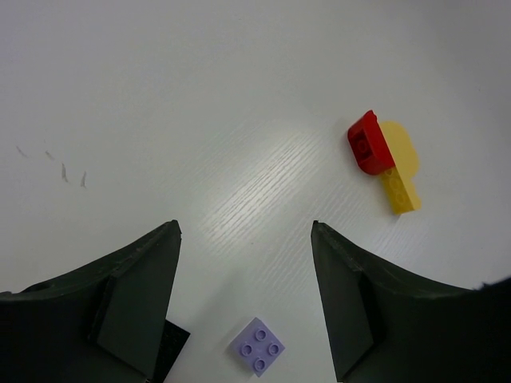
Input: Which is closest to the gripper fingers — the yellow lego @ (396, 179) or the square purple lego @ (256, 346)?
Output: The square purple lego
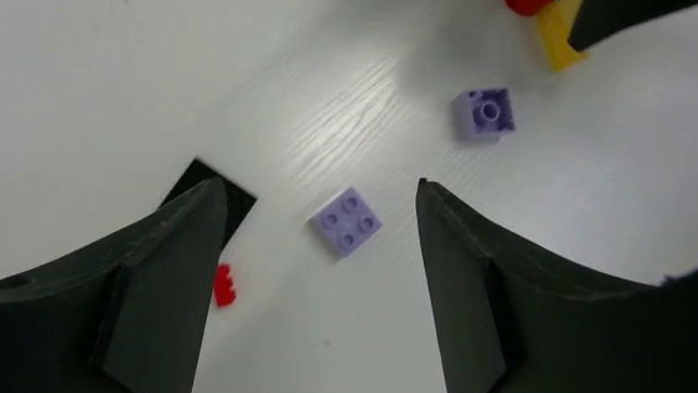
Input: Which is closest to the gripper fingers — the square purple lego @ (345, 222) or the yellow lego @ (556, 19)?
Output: The square purple lego
